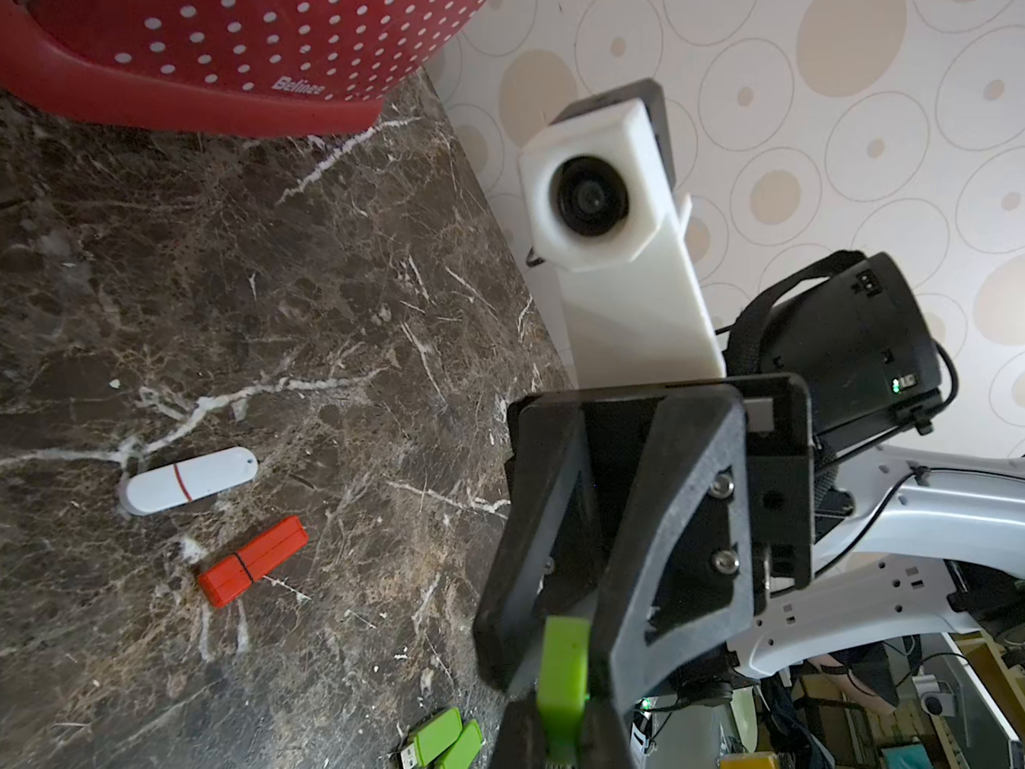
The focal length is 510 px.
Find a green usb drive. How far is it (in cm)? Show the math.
Position in the image: (435, 735)
Edge pixels: (400, 765), (460, 717)
Size in the image = sqrt((460 - 400)^2 + (765 - 717)^2) = 77 px
Actual size: about 4.7 cm
Distance from the camera = focal length * actual size / size in the image = 510 * 4.7 / 77 = 31.1 cm
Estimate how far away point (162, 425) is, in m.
0.240
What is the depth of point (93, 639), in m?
0.197
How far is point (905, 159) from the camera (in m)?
0.581
